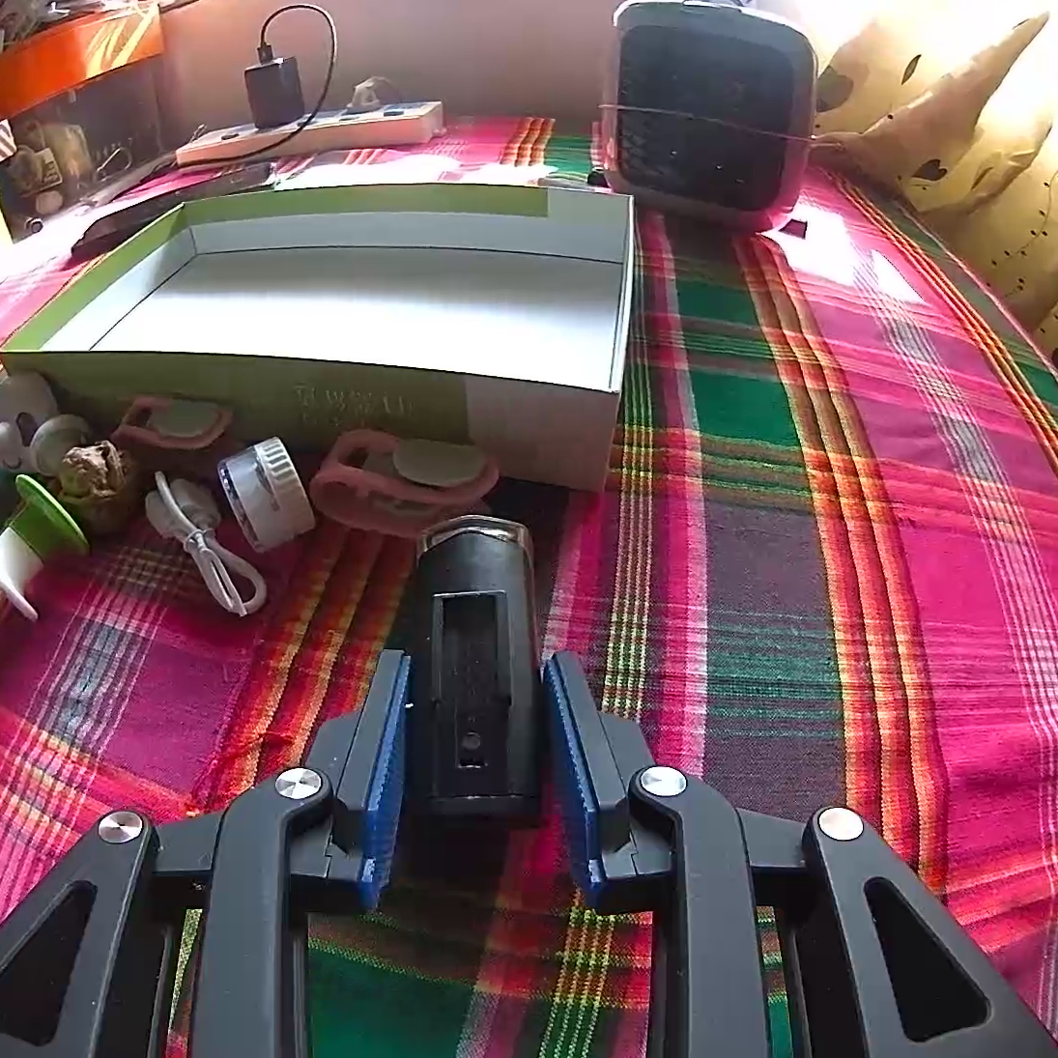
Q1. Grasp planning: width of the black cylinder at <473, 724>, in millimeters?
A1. 24mm.

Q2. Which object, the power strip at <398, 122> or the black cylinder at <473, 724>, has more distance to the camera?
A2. The power strip.

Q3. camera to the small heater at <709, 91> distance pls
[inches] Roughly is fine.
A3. 9in.

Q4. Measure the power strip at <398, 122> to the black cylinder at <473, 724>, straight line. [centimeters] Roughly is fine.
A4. 48cm.

